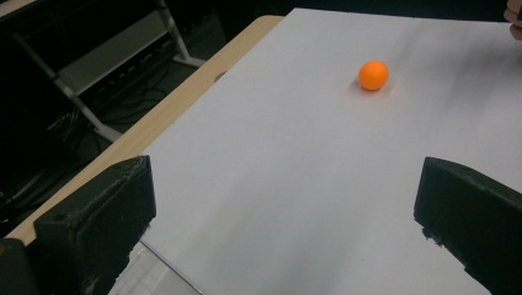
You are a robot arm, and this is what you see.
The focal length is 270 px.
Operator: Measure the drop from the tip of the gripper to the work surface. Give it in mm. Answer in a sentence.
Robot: The drop is 183 mm.
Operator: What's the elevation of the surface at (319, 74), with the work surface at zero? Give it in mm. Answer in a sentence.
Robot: It's 0 mm up.
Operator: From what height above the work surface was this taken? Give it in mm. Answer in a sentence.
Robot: The camera is at 275 mm.
